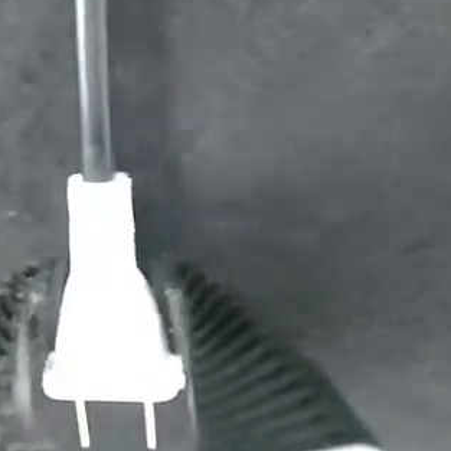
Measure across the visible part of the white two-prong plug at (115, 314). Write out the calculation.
Actual size: about 4.1 cm
Opposite edges: (114, 401), (118, 172)
Size in the image = sqrt((118 - 114)^2 + (401 - 172)^2) = 229 px
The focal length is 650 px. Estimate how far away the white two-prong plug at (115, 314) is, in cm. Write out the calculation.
Depth = focal length * actual size / size in the image = 650 * 4.1 / 229 = 11.6 cm
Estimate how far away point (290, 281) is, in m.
0.13
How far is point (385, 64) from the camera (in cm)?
11.0
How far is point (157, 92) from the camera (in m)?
0.11
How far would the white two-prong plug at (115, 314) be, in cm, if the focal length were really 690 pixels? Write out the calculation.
Depth = focal length * actual size / size in the image = 690 * 4.1 / 229 = 12.4 cm
